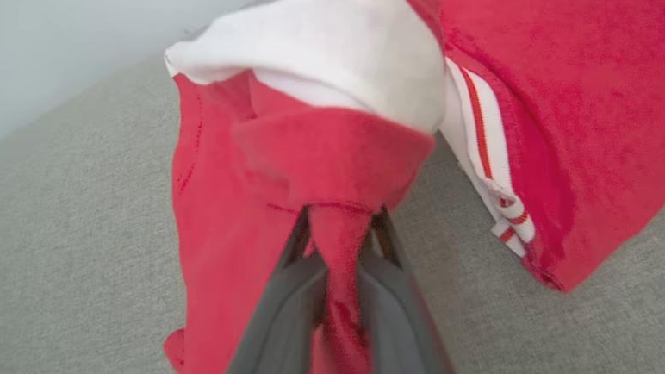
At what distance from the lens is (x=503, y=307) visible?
0.171 meters

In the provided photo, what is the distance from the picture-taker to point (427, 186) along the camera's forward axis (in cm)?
21.0

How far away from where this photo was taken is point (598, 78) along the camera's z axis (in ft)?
0.566

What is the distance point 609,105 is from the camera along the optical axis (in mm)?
169

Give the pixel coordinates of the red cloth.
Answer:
[280,176]

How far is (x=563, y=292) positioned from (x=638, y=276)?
2.7 centimetres

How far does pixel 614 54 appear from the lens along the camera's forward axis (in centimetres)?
17.4

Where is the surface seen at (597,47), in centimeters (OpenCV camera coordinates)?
(11.3, -6.0, 17.6)

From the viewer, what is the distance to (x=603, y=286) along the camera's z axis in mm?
158

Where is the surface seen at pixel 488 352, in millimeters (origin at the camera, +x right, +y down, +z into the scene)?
(61, 65, 166)

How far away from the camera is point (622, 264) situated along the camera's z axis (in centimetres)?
15.8

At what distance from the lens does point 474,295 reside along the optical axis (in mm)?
178
